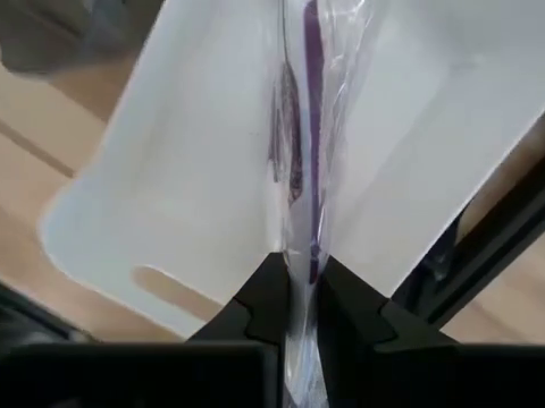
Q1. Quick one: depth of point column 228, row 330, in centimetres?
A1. 6.1 cm.

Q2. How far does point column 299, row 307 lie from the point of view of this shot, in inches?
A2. Its depth is about 3.5 in.

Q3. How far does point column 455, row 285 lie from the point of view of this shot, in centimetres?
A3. It's roughly 21.7 cm from the lens.

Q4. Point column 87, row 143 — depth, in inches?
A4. That's 8.5 in.

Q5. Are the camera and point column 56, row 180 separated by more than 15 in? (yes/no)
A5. No

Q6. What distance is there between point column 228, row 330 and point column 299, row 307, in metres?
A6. Just about 0.032 m.

